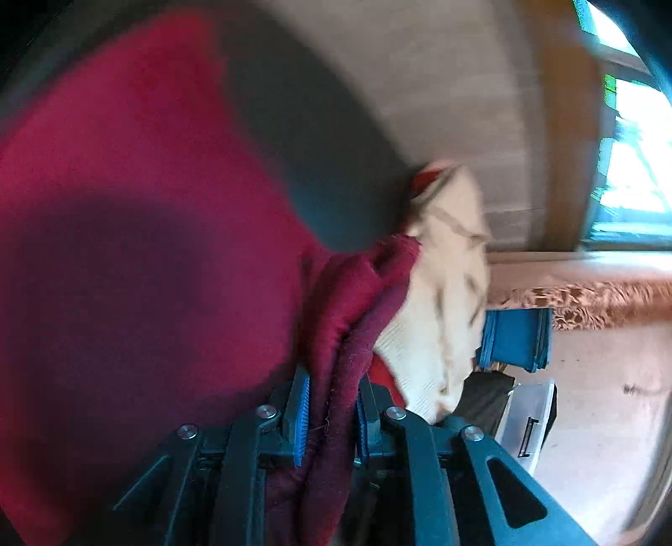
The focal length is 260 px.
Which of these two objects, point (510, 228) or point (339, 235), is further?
point (510, 228)

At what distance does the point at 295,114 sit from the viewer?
24.6cm

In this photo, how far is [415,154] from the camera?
44.4 cm

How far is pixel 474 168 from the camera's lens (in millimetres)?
434

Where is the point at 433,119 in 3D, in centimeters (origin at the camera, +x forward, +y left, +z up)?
(34.9, -17.8, 29.8)

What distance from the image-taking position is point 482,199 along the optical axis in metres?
0.514

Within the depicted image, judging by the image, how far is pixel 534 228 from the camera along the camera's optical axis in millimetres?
540

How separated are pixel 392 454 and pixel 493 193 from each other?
622 mm

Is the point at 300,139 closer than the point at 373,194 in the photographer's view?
Yes

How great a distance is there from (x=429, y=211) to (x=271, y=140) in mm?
245

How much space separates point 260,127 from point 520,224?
0.677 m

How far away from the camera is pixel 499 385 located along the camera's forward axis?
0.701 meters

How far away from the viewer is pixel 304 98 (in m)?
0.255

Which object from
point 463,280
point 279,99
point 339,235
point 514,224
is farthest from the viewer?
point 514,224

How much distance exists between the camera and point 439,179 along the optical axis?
360mm

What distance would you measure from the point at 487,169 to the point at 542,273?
15.40 inches

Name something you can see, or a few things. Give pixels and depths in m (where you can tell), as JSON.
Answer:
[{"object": "cream cloth", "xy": [445, 303], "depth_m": 0.374}, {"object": "window", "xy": [630, 160]}]

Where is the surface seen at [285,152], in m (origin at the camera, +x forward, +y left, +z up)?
(0.237, 0.047, 0.145)
